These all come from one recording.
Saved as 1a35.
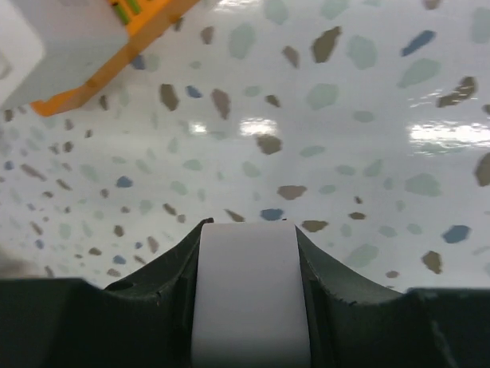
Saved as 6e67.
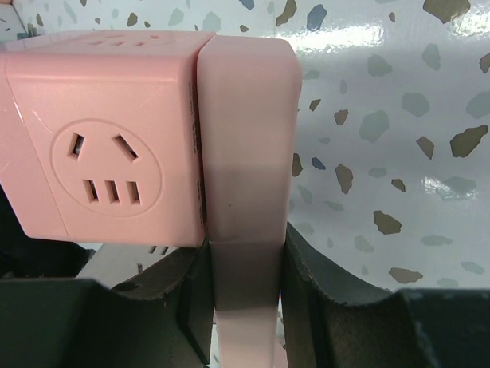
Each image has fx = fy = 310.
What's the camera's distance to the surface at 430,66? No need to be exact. 16 cm
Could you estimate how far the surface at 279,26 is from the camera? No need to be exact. 21 cm
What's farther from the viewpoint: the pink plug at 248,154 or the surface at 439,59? The surface at 439,59
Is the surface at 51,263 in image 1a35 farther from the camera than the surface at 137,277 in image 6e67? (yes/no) Yes
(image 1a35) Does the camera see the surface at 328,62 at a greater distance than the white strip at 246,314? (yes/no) Yes
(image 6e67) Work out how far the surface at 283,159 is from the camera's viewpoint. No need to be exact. 9 cm
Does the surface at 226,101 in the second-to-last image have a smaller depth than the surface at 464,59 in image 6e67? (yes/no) No
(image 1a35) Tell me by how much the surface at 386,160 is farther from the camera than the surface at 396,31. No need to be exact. 3 cm
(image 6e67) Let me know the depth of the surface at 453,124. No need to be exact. 17 cm
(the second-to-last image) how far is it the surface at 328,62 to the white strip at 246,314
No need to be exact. 15 cm
